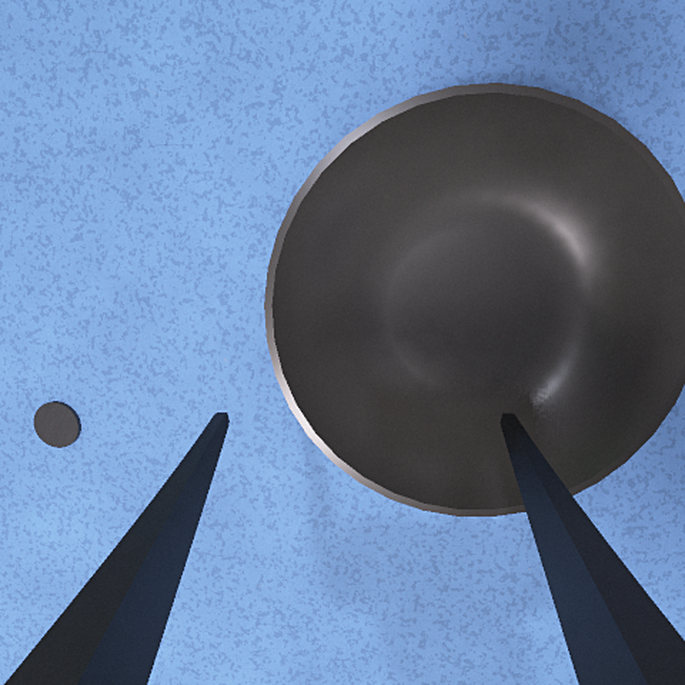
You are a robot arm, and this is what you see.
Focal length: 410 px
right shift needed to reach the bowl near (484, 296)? Yes
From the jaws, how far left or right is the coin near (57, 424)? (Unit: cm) 14.7 cm to the left
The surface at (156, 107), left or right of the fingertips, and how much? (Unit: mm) 87 mm to the left
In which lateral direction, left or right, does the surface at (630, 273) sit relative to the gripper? Right
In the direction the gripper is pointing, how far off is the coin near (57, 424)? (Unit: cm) 5.6 cm
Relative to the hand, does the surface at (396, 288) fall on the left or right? Right
